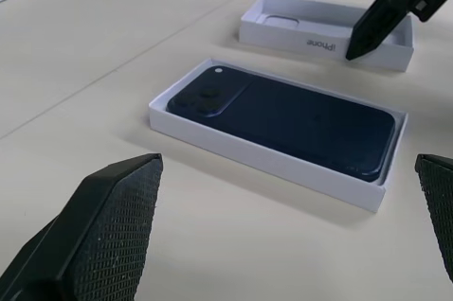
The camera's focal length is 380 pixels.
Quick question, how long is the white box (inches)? 6.9 in
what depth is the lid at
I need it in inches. 15.4 in
